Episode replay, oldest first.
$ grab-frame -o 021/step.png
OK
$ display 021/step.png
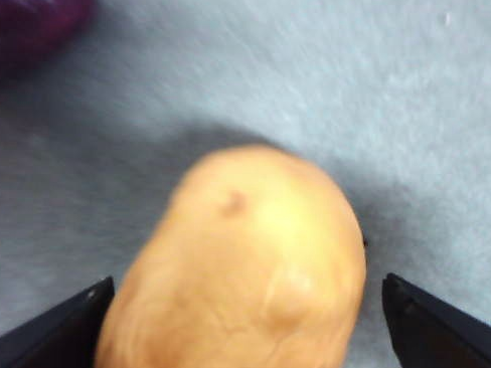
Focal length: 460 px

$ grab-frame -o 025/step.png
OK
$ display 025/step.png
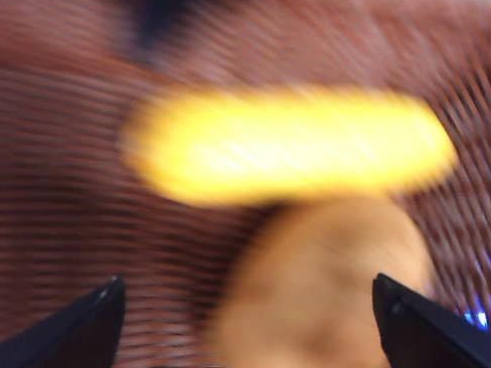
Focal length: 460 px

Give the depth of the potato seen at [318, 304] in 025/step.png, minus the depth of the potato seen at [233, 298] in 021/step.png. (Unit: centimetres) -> 7.4 cm
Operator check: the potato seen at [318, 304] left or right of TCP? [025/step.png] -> right
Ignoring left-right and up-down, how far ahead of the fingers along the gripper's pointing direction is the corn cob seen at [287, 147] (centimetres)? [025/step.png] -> 5.0 cm
